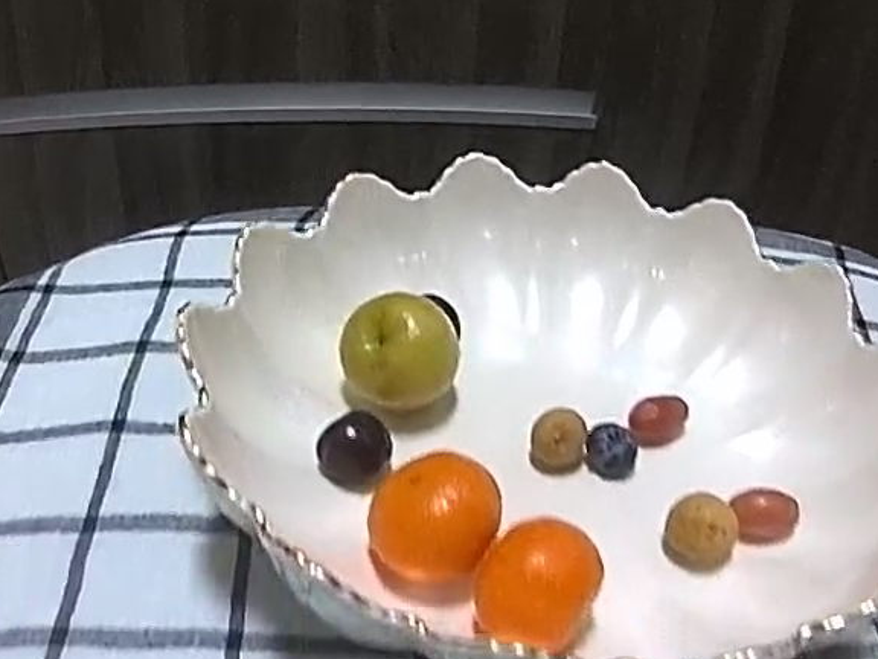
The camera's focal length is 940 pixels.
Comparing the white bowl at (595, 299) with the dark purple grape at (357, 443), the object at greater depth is the white bowl.
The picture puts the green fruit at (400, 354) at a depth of 35.9 cm.
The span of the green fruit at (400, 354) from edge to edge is 4.5 cm.
